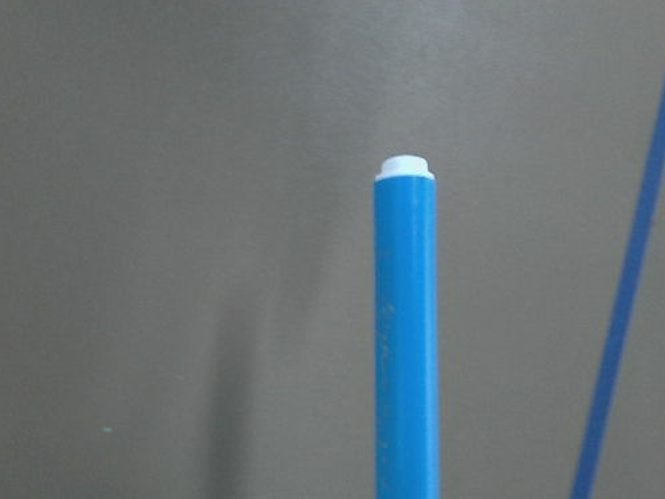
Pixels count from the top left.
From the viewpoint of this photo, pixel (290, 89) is 264 mm away.
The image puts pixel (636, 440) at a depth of 282 mm.
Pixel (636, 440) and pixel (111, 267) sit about 244 mm from each other.
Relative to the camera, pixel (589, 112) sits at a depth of 286 mm.
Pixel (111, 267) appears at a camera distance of 249 mm.
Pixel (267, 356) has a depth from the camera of 257 mm.
